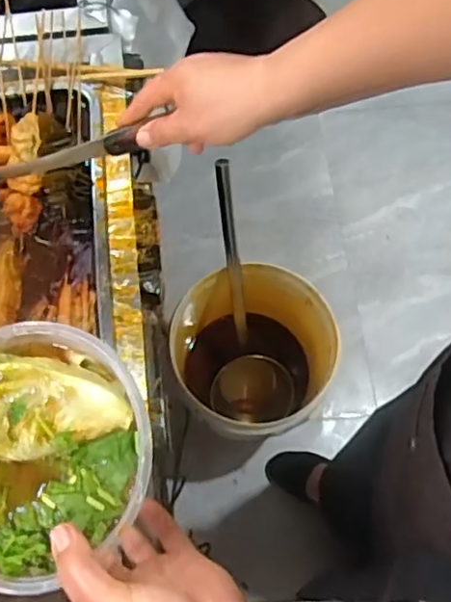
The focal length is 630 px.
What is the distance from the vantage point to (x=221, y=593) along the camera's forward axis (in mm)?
419

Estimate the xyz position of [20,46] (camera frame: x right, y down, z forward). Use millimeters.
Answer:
(-263, -327, 763)

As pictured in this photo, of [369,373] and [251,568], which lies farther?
[369,373]

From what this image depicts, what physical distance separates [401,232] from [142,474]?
1.331 m

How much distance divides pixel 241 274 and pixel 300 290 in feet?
0.392

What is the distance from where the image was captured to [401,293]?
5.150ft

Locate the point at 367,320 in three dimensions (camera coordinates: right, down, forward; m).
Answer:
(0.337, 0.038, 1.530)

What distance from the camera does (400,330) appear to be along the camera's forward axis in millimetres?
1527

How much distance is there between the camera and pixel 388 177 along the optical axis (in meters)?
1.722

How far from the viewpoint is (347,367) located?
1.513 meters

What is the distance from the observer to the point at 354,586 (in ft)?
1.651

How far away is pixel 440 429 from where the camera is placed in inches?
17.56

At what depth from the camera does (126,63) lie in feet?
2.455

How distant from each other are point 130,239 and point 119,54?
0.261 meters

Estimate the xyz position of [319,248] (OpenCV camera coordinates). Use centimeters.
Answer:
(23.6, -14.0, 160.2)

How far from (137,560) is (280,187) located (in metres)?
1.285

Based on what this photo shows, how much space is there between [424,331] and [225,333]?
0.475 metres

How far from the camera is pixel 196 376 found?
1564mm

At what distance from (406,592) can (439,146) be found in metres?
1.519
